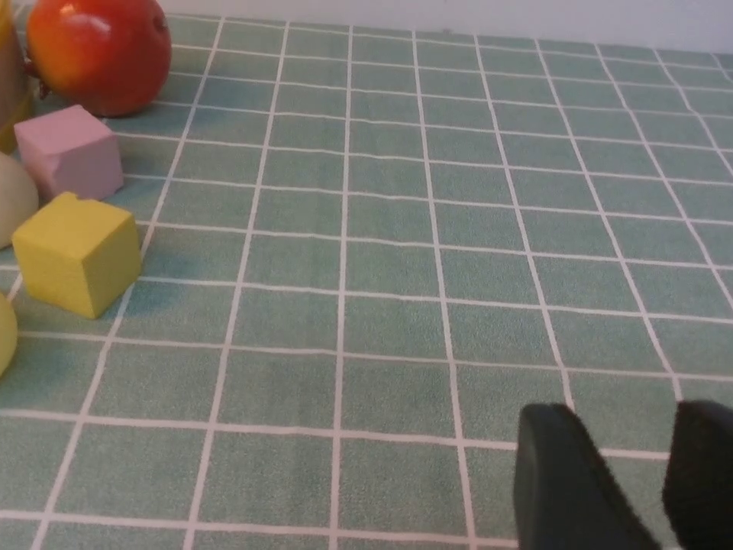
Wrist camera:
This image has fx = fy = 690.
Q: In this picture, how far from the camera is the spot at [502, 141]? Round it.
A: About 44cm
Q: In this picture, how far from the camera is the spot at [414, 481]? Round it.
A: About 25cm
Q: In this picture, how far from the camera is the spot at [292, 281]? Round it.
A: About 33cm
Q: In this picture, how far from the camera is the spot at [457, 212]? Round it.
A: About 38cm
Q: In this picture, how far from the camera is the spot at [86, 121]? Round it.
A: About 35cm
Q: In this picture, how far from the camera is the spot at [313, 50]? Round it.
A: About 51cm
